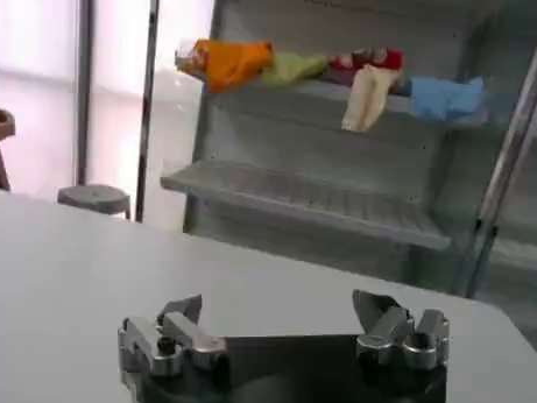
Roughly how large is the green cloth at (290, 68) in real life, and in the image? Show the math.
Real size ≈ 16.6 cm
Edges: (265, 68), (324, 68)
Size in the image = 324 - 265 = 59 px
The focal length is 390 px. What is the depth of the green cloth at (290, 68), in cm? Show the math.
Depth = focal length × real size / size in the image = 390 × 16.6 / 59 = 109.7 cm
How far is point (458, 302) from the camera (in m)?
0.601
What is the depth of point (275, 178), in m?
1.438
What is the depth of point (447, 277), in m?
1.132
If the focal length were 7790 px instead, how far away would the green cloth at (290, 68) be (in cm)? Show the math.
Depth = focal length × real size / size in the image = 7790 × 16.6 / 59 = 2191.8 cm
